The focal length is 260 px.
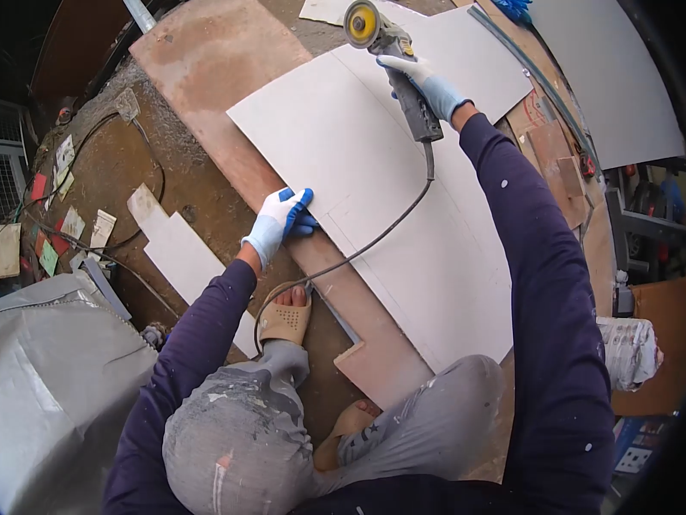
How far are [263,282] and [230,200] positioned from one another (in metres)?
0.214

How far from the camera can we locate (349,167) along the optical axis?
49.2cm

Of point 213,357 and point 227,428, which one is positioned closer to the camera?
point 227,428

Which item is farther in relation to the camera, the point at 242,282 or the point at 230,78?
the point at 230,78

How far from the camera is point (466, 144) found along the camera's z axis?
0.320 metres

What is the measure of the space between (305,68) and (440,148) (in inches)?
14.21

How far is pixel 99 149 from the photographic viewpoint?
1.548 ft

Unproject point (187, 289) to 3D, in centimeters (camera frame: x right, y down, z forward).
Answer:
(-38.6, 8.4, 57.2)

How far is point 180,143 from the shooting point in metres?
0.521

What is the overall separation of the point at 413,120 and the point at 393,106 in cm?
17.3

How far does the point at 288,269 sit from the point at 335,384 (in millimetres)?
347

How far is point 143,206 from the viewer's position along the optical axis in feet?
1.706

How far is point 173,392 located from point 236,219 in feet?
1.454

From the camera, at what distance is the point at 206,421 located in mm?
146

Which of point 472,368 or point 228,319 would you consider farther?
point 472,368

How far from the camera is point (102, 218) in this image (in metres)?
0.506

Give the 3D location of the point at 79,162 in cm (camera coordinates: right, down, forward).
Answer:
(-81.1, -29.9, 46.7)

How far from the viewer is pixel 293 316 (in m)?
0.584

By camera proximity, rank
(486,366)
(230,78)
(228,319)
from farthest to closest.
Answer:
(230,78), (486,366), (228,319)

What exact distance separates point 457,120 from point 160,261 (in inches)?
27.77

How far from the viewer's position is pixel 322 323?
63.1 centimetres

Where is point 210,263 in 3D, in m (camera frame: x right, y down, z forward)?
(-0.311, 0.016, 0.565)

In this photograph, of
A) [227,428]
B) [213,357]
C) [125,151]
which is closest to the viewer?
[227,428]
